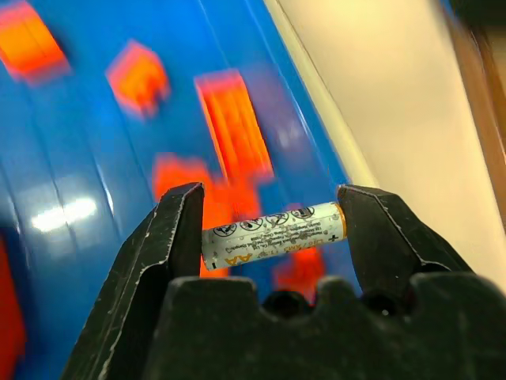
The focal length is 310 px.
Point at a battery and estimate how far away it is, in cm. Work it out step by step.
Position in the image: (273, 233)
Endpoints: (268, 215), (278, 255)
Span in pixels = √((278 - 268)² + (255 - 215)²) = 41 px
Physical span ≈ 1.3 cm
Depth = focal length × physical span / span in pixels = 310 × 1.3 / 41 = 9.8 cm
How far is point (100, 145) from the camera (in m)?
0.186
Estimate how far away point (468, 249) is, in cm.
22.3
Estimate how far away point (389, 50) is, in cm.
25.2
